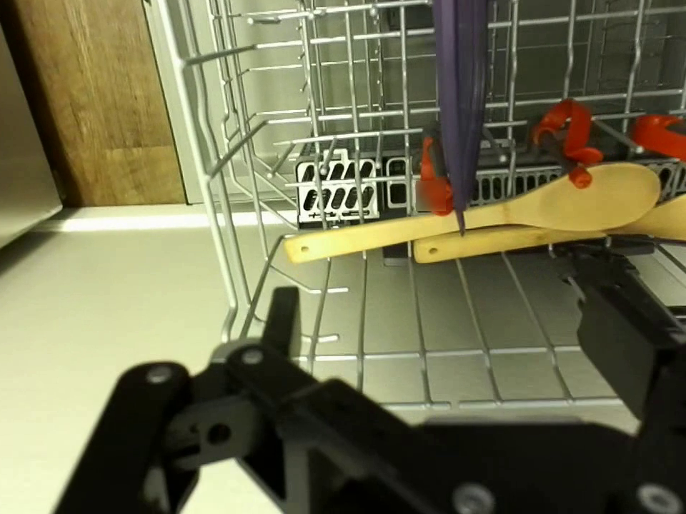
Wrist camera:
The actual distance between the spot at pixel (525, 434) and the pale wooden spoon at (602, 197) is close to 15 inches.
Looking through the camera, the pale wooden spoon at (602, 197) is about 16 inches away.
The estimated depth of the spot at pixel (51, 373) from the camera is 23 inches.
